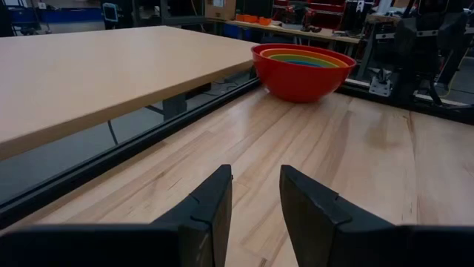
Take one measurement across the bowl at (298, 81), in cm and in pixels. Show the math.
True size ≈ 21.2 cm
Edge pixels: (256, 70), (346, 77)
Apparent size = √((346 − 256)² + (77 − 70)²) = 90 px
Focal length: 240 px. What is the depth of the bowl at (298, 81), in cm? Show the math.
Depth = focal length × true size / apparent size = 240 × 21.2 / 90 = 56.5 cm
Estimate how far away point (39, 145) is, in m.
0.347
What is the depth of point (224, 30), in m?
3.429
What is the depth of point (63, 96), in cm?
44.1
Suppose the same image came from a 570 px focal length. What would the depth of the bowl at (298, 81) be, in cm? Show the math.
Depth = focal length × true size / apparent size = 570 × 21.2 / 90 = 134.3 cm
